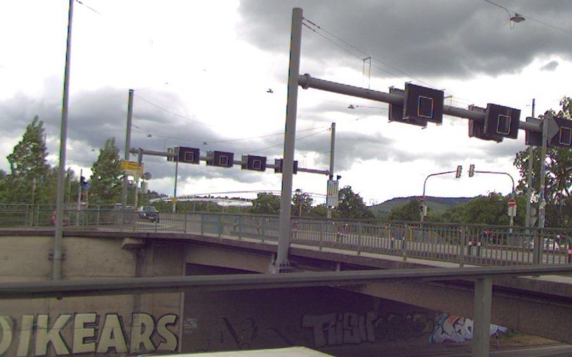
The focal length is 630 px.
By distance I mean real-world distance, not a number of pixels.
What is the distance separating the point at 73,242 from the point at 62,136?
203 inches

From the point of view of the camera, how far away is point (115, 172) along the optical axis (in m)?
44.7

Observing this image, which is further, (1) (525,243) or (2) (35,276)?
(2) (35,276)

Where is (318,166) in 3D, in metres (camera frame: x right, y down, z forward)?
(3.18, -1.11, 59.64)

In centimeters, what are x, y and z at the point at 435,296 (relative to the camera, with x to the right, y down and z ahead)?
(406, 309, 1667)

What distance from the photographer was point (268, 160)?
187 feet

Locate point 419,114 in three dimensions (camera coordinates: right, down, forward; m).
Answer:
(5.05, -2.31, 23.48)

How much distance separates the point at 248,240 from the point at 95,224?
1842cm

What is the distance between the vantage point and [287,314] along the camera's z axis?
3743 cm

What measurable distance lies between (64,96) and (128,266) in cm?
894

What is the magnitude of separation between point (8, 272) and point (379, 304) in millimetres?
22373

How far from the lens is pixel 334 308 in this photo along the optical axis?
3911 centimetres

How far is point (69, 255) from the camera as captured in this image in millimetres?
32130

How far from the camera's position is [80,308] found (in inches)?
1268

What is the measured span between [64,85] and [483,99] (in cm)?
2024

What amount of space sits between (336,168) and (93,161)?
953 inches

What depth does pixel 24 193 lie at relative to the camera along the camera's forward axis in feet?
138

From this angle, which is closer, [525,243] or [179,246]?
[525,243]

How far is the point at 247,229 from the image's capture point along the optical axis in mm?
24408

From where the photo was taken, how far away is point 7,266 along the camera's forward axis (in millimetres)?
30858

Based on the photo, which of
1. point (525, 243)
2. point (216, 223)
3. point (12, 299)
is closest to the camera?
point (525, 243)

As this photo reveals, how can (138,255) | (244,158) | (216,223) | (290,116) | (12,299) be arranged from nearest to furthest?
(290,116), (216,223), (12,299), (138,255), (244,158)
